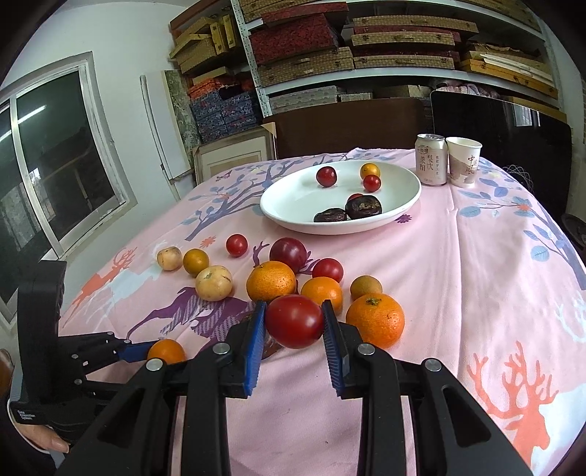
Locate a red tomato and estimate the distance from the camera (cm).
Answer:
(294, 321), 10.1 cm

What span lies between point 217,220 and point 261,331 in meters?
0.355

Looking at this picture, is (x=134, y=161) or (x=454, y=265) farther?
(x=134, y=161)

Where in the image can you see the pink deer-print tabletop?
[476, 264]

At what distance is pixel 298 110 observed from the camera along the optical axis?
1.066 meters

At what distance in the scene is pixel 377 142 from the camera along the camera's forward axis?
1001 millimetres

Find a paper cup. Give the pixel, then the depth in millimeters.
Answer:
(463, 161), 285 millimeters

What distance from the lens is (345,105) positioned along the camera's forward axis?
961 millimetres

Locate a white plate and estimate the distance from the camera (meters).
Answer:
(293, 212), 0.356 meters

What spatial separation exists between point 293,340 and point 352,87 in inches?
53.49

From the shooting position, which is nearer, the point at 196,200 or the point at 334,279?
the point at 334,279

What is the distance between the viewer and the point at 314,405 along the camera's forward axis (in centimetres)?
13.1

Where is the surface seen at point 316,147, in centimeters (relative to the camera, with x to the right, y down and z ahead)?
(12.3, -55.9, 113.7)

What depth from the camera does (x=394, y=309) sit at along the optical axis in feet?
0.476

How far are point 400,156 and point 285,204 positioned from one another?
0.342 metres

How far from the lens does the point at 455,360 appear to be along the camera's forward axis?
0.400ft

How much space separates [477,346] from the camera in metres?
0.121

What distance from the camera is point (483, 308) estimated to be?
143 millimetres

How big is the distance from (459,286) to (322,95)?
3.977 feet

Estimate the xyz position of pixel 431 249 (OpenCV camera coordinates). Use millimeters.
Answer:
(157, 0, 225)

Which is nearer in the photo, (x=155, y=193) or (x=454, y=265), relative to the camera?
(x=454, y=265)
